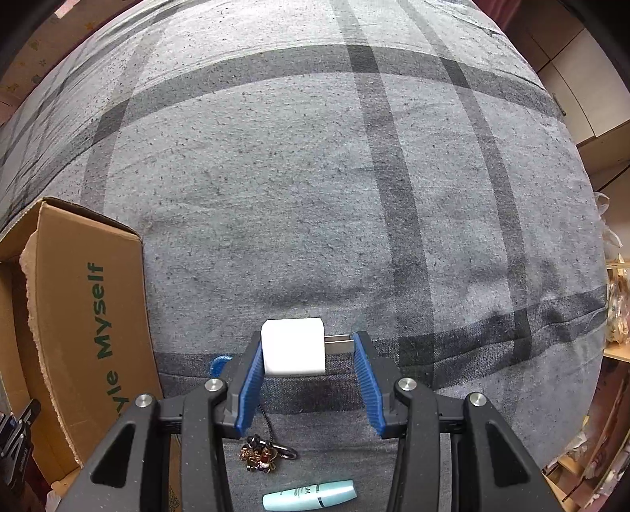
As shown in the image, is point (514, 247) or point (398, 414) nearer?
point (398, 414)

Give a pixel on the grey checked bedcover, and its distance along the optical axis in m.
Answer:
(315, 178), 0.181 m

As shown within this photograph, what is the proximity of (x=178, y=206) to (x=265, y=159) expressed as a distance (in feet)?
0.270

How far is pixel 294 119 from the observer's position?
0.616 ft

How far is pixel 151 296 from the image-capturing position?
17.4cm

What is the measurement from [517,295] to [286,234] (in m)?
0.211

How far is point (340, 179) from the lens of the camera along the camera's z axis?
181mm

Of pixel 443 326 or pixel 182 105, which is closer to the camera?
pixel 443 326

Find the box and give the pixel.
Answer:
(85, 317)

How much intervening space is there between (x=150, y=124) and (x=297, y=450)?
34.9 cm

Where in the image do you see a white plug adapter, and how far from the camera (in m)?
(294, 351), 0.106 m

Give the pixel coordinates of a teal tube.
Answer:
[310,494]

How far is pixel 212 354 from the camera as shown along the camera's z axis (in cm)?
16.8

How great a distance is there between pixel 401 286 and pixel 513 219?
0.453 ft

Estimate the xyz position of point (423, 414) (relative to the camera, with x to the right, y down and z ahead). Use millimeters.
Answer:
(33, 46, 57)

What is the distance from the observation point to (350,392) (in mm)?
163

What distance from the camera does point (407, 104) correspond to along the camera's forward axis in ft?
0.621

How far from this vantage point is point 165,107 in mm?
193

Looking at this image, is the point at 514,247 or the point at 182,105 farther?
the point at 182,105

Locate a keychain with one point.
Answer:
(262,456)

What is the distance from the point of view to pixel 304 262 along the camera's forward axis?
6.88 inches

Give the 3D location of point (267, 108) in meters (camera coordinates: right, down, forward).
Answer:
(-0.042, -0.135, 0.190)
